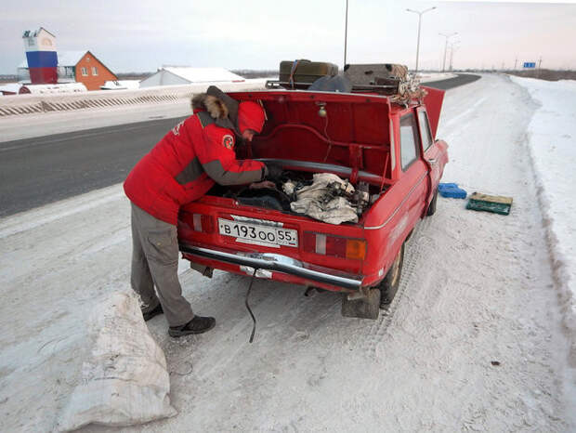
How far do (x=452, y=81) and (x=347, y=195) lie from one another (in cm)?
4934

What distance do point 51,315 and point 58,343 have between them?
17.0 inches

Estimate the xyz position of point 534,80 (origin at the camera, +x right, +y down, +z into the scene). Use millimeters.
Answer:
(29356, -16199, 47688)

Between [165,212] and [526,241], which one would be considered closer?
[165,212]

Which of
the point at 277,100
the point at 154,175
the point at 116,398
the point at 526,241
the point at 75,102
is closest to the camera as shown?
the point at 116,398

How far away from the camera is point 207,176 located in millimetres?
2951

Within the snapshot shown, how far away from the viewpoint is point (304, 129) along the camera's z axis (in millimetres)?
3578

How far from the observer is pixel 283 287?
3729 mm

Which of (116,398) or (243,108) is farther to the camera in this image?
(243,108)

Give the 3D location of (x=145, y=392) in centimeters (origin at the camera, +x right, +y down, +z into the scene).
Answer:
(-82, 101, 229)

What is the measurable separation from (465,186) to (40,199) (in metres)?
6.67

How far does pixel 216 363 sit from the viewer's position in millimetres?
2742

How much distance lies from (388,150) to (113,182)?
5.34 m

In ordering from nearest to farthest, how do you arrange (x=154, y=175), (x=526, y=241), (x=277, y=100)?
(x=154, y=175)
(x=277, y=100)
(x=526, y=241)

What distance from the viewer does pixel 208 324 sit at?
3.09 metres

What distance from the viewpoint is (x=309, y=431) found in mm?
2236

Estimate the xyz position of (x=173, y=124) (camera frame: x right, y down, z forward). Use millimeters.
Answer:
(-4197, -3347, 14656)

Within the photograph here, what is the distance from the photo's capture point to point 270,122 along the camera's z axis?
11.9 ft

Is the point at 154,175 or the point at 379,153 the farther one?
the point at 379,153

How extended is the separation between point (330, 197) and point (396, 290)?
1.10 meters

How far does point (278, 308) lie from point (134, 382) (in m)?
1.39

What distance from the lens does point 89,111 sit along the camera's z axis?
61.6 ft

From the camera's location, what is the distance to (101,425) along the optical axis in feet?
7.34
